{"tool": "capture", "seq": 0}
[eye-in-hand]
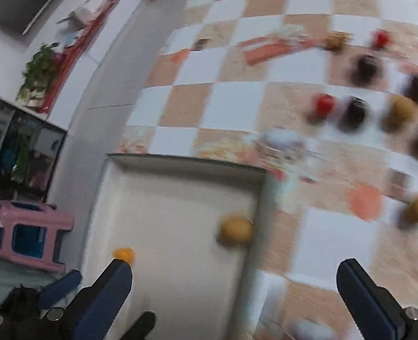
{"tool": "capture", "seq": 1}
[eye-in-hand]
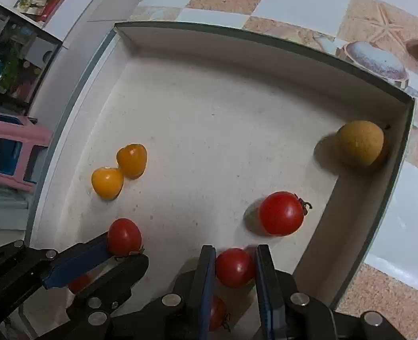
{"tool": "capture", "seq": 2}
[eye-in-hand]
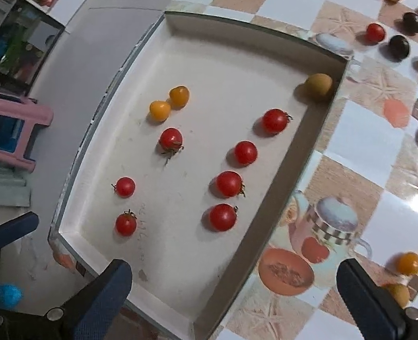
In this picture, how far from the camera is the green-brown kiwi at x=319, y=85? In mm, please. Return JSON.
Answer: {"estimate_mm": 190}
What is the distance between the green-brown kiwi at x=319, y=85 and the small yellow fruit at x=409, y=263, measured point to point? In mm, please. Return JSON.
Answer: {"estimate_mm": 178}
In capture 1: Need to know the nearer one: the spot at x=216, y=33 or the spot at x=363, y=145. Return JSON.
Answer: {"estimate": "spot at x=363, y=145"}
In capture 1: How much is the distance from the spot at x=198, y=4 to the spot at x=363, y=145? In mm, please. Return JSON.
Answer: {"estimate_mm": 180}
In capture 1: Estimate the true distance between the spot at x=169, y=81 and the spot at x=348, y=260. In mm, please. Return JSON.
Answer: {"estimate_mm": 160}
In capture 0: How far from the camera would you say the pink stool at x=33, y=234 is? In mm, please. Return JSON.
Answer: {"estimate_mm": 1184}
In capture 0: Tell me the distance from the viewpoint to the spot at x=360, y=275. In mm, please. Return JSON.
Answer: {"estimate_mm": 79}
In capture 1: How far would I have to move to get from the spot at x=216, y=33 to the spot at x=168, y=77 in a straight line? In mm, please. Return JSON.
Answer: {"estimate_mm": 56}
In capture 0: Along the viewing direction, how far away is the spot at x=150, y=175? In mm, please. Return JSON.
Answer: {"estimate_mm": 287}
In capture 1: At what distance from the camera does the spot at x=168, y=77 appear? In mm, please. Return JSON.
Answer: {"estimate_mm": 171}
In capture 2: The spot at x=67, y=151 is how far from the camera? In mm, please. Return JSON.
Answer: {"estimate_mm": 1099}
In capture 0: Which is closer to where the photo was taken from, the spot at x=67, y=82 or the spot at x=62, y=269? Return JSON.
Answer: {"estimate": "spot at x=62, y=269"}
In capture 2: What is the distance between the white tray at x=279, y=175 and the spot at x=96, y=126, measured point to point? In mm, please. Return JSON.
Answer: {"estimate_mm": 199}
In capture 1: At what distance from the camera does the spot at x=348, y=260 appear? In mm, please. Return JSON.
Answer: {"estimate_mm": 90}
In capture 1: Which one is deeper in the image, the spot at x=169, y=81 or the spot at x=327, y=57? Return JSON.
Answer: {"estimate": "spot at x=169, y=81"}
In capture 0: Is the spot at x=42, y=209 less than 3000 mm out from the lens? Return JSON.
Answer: {"estimate": true}
